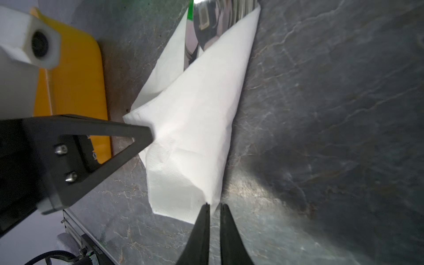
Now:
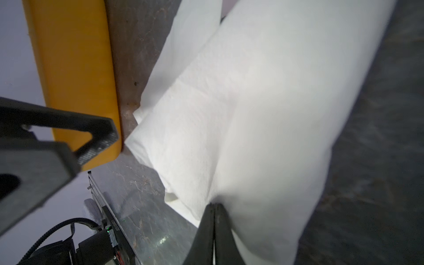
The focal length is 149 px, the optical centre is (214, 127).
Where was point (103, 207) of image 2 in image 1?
[82, 236]
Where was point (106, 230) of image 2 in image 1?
[88, 256]
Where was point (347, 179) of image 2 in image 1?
[242, 146]
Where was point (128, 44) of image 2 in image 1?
[121, 83]
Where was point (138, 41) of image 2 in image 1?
[130, 81]
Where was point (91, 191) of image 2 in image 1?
[64, 224]
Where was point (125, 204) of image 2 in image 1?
[112, 220]
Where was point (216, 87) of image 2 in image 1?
[183, 109]
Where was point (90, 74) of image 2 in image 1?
[88, 104]
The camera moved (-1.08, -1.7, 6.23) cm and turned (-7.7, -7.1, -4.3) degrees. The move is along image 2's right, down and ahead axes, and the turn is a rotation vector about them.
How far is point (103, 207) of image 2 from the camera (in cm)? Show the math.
Same point in image 1: (82, 236)
Lens distortion: small, but non-square pixels can throw off triangulation
Depth ~ 39.8 cm
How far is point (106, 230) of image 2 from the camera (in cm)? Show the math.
Same point in image 1: (88, 256)
Lens distortion: small, but non-square pixels can throw off triangulation
Depth ~ 33.7 cm
